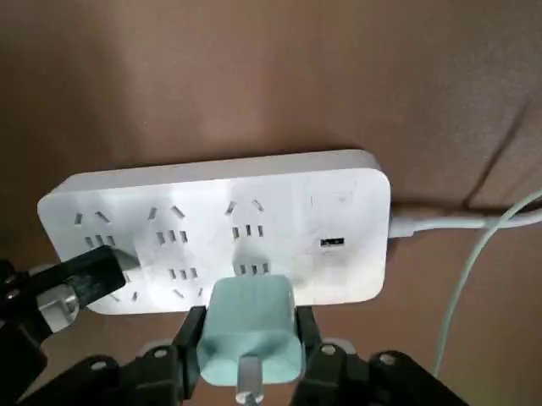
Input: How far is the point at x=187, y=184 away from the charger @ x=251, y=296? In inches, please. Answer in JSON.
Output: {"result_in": 2.4}
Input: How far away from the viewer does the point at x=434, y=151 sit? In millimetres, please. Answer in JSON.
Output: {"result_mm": 180}
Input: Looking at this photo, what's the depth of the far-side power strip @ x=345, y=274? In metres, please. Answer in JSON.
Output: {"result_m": 0.185}
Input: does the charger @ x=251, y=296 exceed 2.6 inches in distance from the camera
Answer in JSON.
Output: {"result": true}
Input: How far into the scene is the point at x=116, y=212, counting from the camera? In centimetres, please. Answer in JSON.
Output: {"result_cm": 16.9}
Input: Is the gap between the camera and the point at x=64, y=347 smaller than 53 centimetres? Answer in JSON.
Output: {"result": true}
